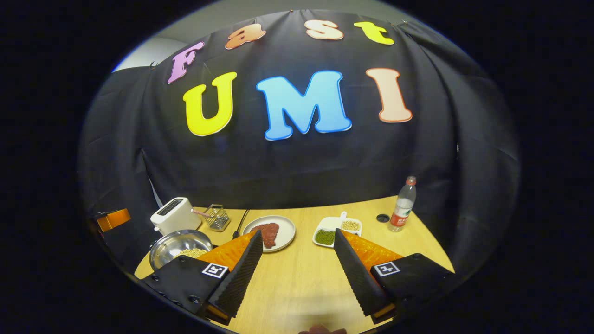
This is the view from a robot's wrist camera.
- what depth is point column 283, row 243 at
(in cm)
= 46.0
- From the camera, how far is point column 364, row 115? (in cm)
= 51.2
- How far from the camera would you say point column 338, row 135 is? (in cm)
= 55.5
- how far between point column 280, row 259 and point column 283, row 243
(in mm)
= 74
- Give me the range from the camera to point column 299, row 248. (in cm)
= 43.6
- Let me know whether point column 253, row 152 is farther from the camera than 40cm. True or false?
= true
